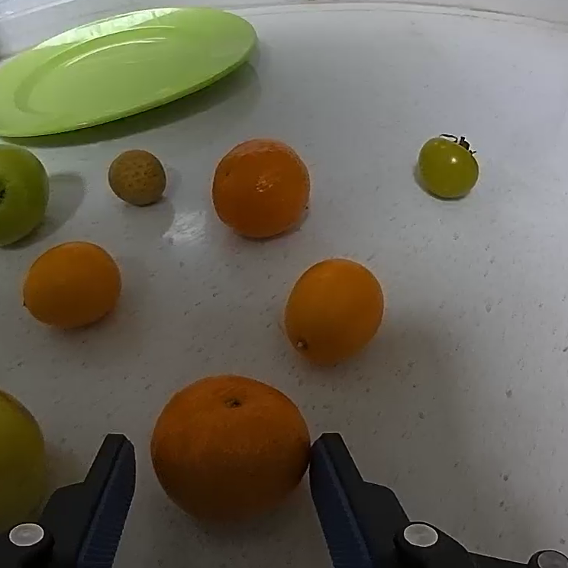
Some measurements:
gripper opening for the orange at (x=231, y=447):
4.0cm
